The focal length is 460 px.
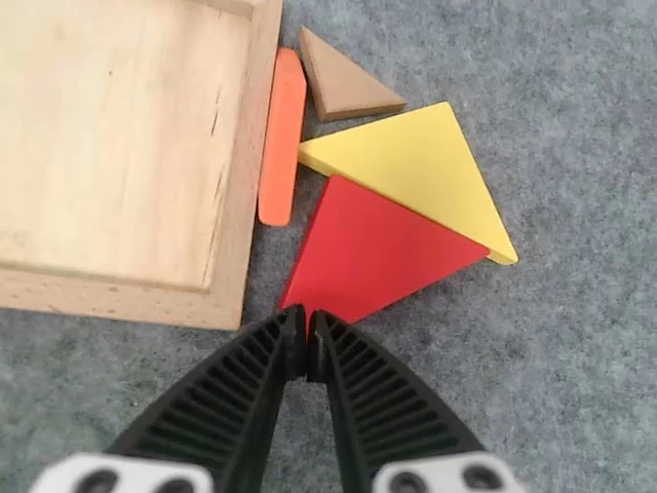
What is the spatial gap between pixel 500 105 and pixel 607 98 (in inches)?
2.72

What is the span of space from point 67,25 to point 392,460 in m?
0.16

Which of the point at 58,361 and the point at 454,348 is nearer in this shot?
the point at 58,361

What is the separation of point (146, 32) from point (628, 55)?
240 mm

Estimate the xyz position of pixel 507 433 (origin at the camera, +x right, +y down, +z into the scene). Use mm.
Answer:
(70, 73, 178)

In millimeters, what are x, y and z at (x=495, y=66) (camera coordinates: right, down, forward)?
(78, -80, 213)

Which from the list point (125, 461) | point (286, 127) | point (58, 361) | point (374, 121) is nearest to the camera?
point (125, 461)

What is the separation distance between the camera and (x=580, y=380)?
0.20 metres

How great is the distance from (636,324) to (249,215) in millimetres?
183

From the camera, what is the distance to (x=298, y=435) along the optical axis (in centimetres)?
15.1

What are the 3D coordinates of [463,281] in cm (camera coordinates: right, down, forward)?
(5.5, 1.6, 18.5)

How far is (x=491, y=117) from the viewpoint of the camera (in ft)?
0.68

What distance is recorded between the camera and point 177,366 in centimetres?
14.5

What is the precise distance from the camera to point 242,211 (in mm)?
151

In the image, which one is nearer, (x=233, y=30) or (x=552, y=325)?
(x=233, y=30)

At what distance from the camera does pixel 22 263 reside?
133mm

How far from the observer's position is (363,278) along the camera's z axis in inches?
6.31

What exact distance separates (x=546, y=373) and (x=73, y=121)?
0.641 feet

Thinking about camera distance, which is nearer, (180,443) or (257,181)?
(180,443)

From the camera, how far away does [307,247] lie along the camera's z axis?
0.15 m

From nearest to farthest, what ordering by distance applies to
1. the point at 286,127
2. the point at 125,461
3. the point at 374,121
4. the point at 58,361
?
the point at 125,461
the point at 58,361
the point at 286,127
the point at 374,121

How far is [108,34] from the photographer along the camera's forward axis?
0.15 metres

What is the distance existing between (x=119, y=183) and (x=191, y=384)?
0.08 m
